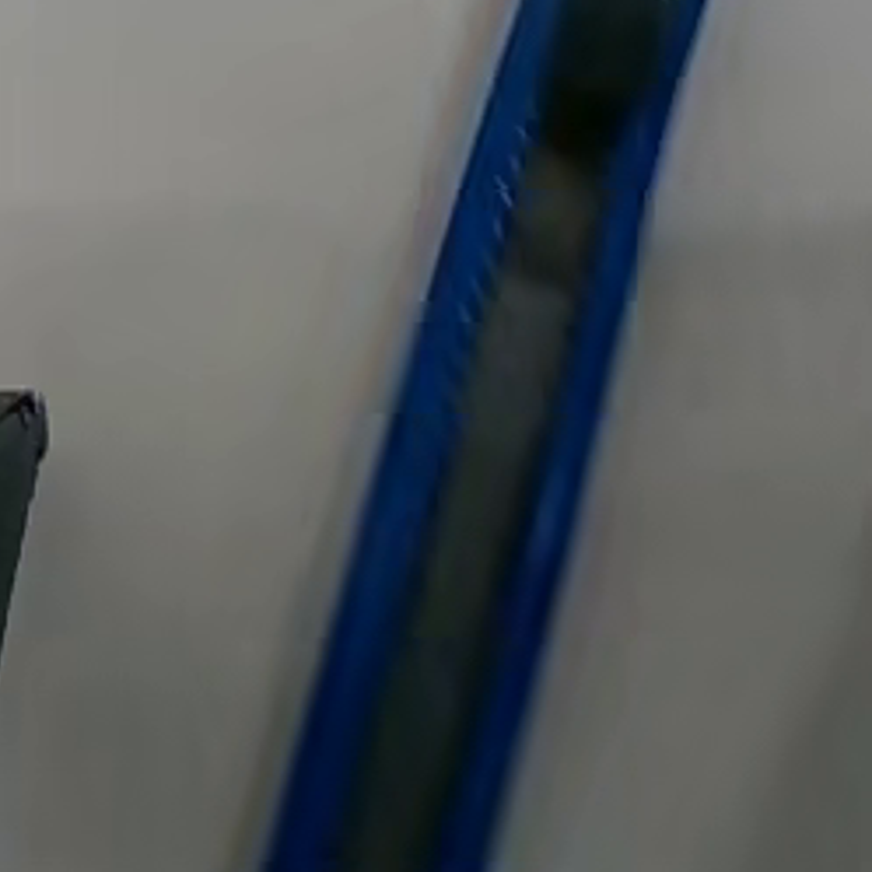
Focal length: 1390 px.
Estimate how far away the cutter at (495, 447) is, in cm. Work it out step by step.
Physical size ≈ 1.5 cm
Endpoints: (387, 419), (587, 472)
Size in the image = √((587 − 387)² + (472 − 419)²) = 207 px
Depth = focal length × physical size ÷ size in the image = 1390 × 1.5 ÷ 207 = 10.1 cm
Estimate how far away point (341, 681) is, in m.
0.10
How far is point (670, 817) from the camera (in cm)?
9.8
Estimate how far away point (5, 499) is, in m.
0.09
